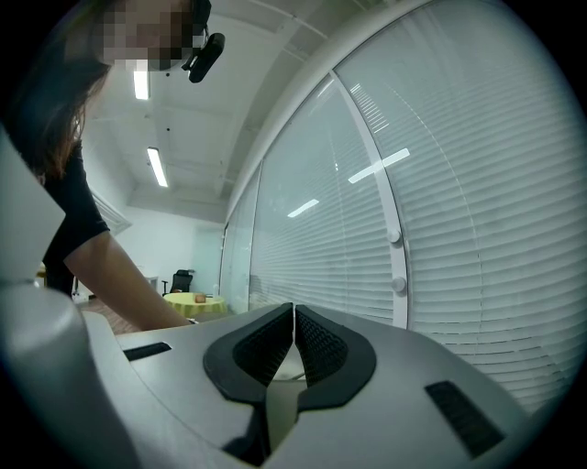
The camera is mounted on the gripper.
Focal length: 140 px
- Guess how far the point at <167, 207> is from the lens. In mm, please. Tell me briefly.
- Estimated at 2814 mm.
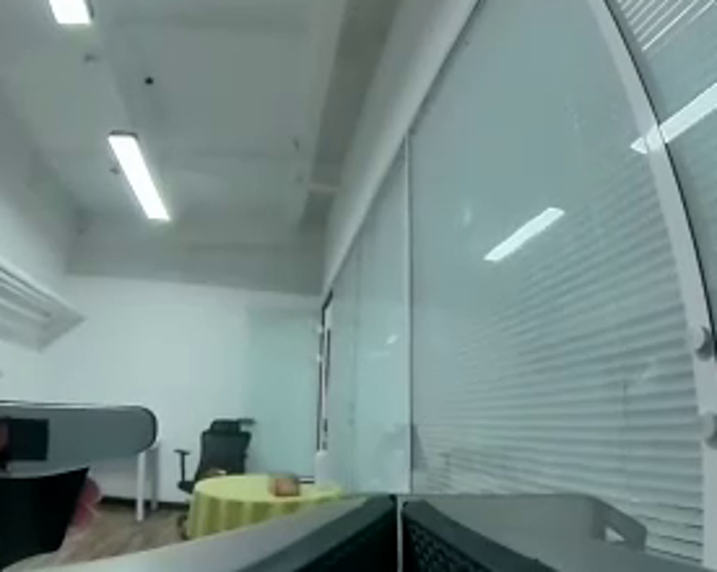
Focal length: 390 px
- Guess how far the point at <341, 35> is from the lens. In mm, please. Tell me briefly.
- Estimated at 2343 mm.
